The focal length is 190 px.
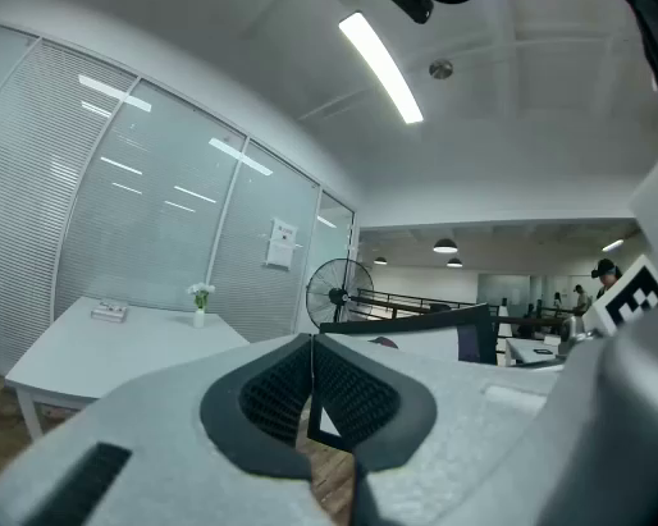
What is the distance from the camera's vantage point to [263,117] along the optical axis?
62.62 inches

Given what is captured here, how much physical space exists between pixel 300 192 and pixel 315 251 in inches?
29.82

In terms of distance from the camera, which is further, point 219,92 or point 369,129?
point 369,129

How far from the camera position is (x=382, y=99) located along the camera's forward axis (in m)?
1.998

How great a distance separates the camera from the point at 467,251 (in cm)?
621.2

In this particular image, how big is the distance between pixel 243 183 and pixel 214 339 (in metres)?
1.317

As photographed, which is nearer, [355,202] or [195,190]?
[195,190]

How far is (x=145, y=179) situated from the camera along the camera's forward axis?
3.028 feet

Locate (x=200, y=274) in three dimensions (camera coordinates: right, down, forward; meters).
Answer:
(-1.008, 0.111, 1.341)

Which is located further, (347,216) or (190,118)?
(347,216)

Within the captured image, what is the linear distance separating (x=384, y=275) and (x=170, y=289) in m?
6.172

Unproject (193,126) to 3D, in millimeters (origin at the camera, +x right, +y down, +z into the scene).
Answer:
(-1081, -1092, 1108)

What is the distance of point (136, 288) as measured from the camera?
3.162ft

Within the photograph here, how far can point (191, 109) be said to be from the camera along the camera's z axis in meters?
1.054

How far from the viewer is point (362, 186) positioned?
126.77 inches

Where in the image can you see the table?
(113, 347)

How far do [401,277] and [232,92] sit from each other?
6.386 m

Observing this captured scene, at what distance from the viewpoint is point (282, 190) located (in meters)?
1.907
